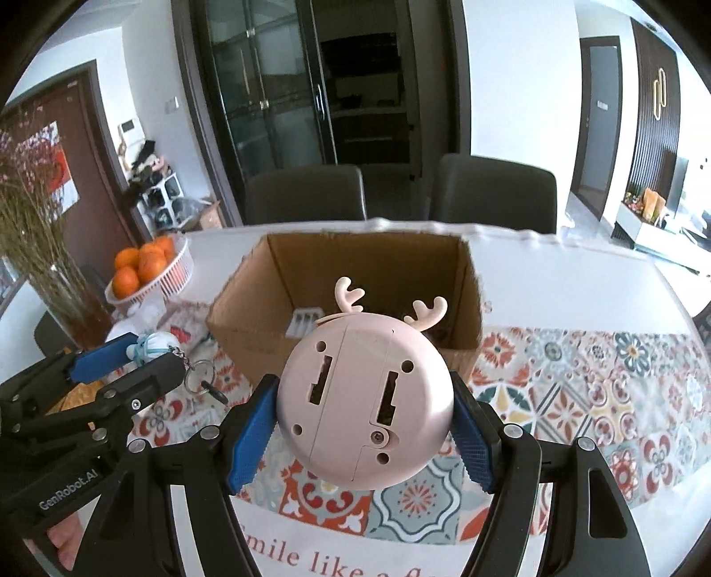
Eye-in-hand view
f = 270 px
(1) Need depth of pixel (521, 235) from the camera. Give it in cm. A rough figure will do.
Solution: Around 52 cm
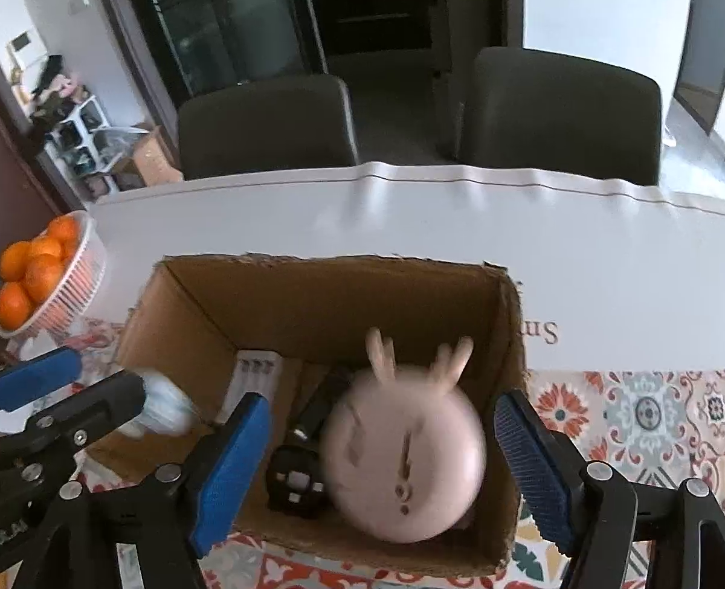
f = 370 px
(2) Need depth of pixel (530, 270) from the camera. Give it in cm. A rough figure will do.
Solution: Around 36 cm
